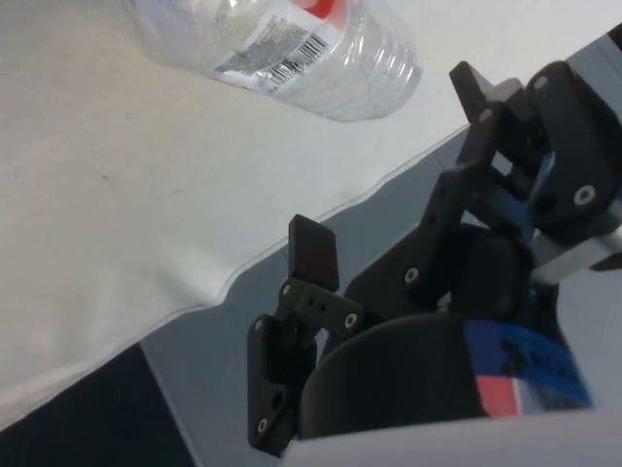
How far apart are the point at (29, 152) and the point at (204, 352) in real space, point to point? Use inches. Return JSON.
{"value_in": 38.4}

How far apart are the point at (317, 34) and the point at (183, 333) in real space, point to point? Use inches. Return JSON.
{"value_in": 43.3}

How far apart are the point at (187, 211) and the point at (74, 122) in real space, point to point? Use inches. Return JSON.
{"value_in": 6.6}

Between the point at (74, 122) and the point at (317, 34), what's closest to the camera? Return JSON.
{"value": "point at (317, 34)"}

